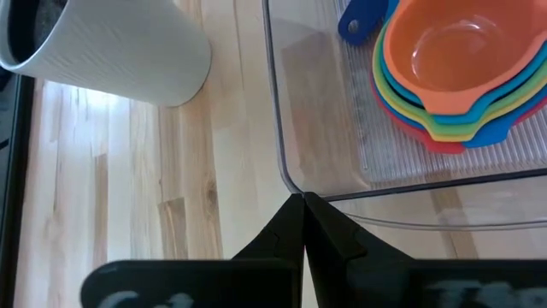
Q: Pixel column 336, row 215 — depth?
A: 8.3 cm
Q: Figure out the depth difference between the white ribbed pot near column 111, row 51 and the closer measuring cups near column 444, row 63
A: 6.6 cm
Q: Can you tell me which is farther away, pixel column 212, row 220 or pixel column 533, row 126?
A: pixel column 212, row 220
Q: I need to know which is nearer the camera, the basket near column 320, row 111 or pixel column 402, row 168.
A: pixel column 402, row 168
